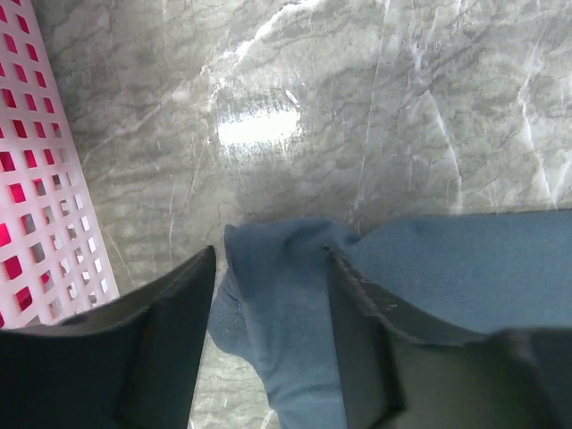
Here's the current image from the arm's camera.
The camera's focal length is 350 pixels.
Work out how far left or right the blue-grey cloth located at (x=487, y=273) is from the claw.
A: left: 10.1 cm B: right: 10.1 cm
B
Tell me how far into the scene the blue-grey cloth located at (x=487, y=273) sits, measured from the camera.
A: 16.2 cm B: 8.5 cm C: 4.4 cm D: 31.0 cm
A
